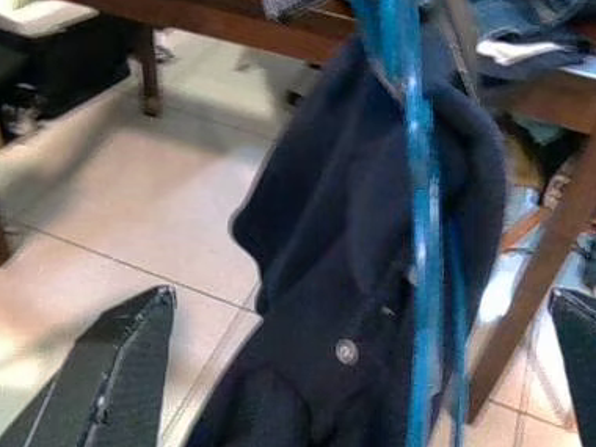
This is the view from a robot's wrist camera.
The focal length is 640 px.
Q1. What depth does the camera see the surface at (83, 433) at? (Unit: centimetres)
A1. 7.6 centimetres

Q2. Between the brown table seen at (236, 2) and the surface at (526, 105), how far is it? (Unit: centimetres)
A2. 35.8 centimetres

Q3. Tell me: the surface at (545, 54) or the surface at (477, 367), which is nearer the camera?
A3. the surface at (545, 54)

Q4. How far does the brown table seen at (236, 2) lie from the point of view of this shot? (Unit: centimetres)
A4. 75.1 centimetres

Q5. Guess how far the surface at (538, 264) is from the lens. (Unit: centimetres)
A5. 83.9 centimetres

